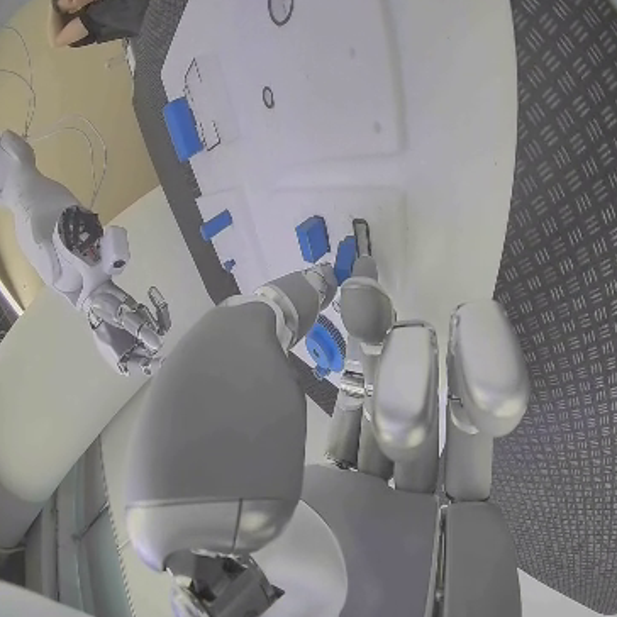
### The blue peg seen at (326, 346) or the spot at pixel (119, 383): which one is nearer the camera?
blue peg seen at (326, 346)

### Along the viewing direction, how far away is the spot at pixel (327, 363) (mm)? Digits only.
237

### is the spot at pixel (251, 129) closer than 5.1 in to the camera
no

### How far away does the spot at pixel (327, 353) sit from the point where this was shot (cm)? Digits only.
23.1

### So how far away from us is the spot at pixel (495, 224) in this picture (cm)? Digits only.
7.6

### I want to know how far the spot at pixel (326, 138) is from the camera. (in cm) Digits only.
11.6

